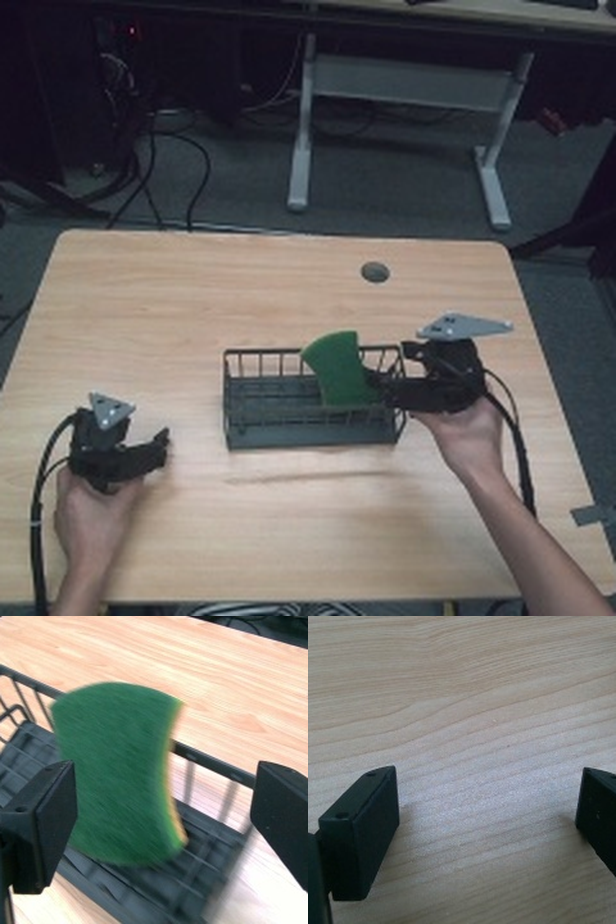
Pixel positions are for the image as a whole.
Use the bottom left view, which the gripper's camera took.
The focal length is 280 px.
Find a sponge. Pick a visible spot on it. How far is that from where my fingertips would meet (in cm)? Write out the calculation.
Where the fingertips would meet: pixel (164, 786), depth ≈ 11.2 cm
Sponge: pixel (121, 769), depth ≈ 14.9 cm
Forward = object depth − fingertip depth = 14.9 − 11.2 = 3.7 cm
Right of the fingertips ≈ -2.0 cm
Down from the fingertips ≈ -0.7 cm
Total distance = √(forward² + right² + down²) = √(3.7² + (-2.0)² + (-0.7)²) = 4.3 cm
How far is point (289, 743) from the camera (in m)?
0.286
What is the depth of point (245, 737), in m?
0.294
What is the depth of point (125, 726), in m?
0.147
